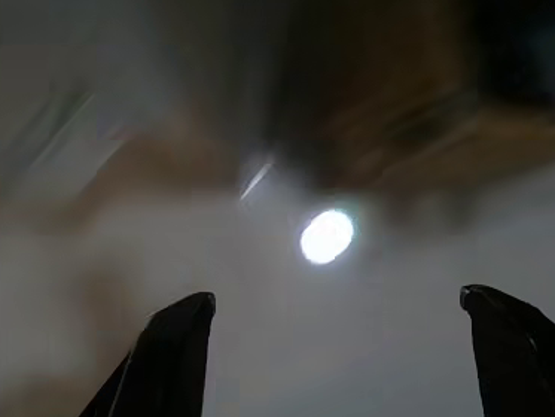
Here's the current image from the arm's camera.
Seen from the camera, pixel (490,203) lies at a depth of 75.3 cm.
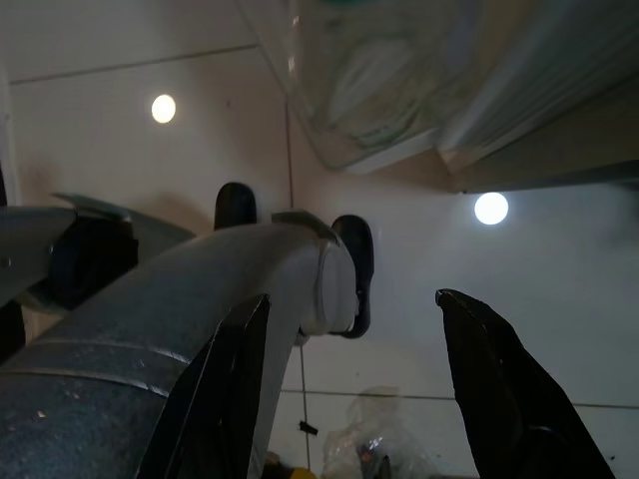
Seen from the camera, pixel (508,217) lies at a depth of 58.1 cm.
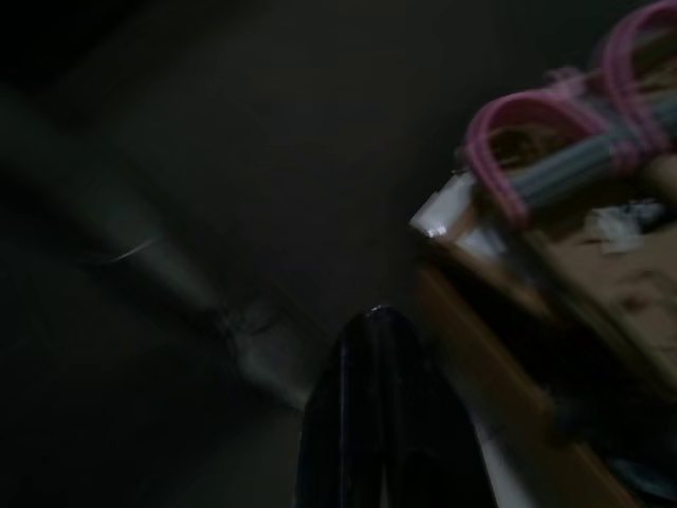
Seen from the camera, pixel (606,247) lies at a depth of 37.9 cm.
